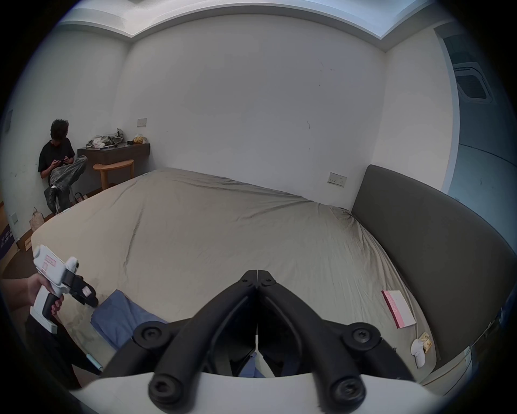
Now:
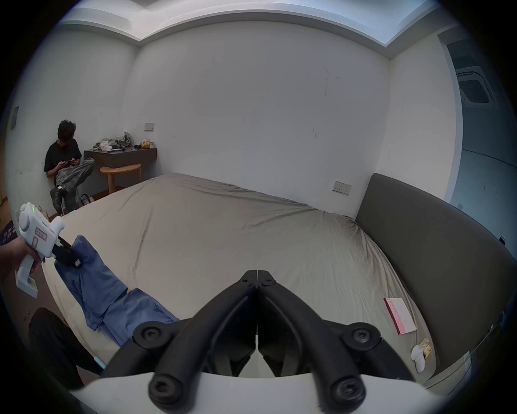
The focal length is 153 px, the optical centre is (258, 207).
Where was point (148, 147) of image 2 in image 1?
[141, 143]
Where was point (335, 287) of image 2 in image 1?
[332, 279]
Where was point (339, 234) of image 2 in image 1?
[334, 226]
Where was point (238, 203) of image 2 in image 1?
[231, 196]
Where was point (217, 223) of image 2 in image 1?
[210, 216]
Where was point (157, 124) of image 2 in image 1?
[149, 119]
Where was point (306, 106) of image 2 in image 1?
[300, 97]
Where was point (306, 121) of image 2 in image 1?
[300, 112]
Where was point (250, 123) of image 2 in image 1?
[243, 115]
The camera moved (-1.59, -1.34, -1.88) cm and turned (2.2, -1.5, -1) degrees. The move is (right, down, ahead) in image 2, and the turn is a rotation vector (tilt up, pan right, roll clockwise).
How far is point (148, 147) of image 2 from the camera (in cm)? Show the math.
In image 1: (141, 143)
Lens distortion: too large to triangulate
Estimated depth ≈ 133.9 cm
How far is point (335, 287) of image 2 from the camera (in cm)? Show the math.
In image 1: (332, 279)
Lens distortion: too large to triangulate
Estimated depth ≈ 53.1 cm
